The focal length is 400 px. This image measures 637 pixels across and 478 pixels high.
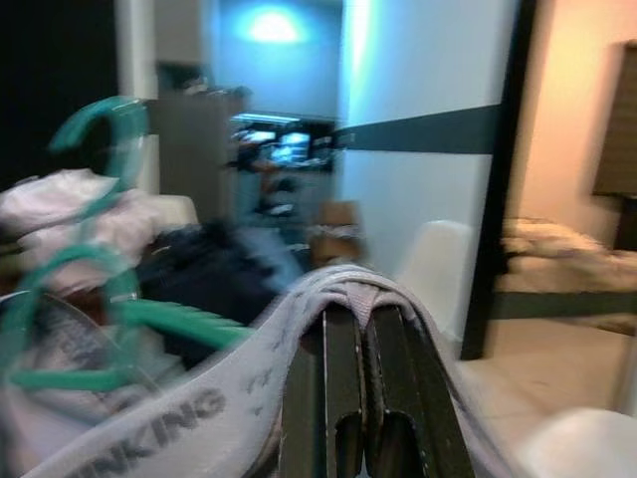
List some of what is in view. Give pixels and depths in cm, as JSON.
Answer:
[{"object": "waistband", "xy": [348, 295], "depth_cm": 9.0}]

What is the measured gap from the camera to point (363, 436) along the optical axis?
70mm

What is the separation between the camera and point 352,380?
7.3 cm

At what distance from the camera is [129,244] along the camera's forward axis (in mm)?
879

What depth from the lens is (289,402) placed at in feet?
0.238

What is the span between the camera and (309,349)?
0.081 m

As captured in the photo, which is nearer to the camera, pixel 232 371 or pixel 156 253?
pixel 232 371

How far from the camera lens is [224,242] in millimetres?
964

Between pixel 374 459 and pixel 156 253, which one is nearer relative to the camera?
pixel 374 459

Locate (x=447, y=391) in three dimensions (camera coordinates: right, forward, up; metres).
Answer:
(0.023, 0.073, -0.029)

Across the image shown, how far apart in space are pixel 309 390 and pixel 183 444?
67 millimetres

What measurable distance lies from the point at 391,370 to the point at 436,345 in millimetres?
15

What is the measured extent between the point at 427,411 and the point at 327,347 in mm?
21

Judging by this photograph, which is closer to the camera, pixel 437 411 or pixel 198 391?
pixel 437 411

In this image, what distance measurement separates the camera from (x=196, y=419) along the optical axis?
119 mm

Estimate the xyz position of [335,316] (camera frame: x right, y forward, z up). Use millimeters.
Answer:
(4, 86, -17)

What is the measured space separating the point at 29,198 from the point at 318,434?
3.256 feet

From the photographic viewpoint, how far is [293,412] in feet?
0.231
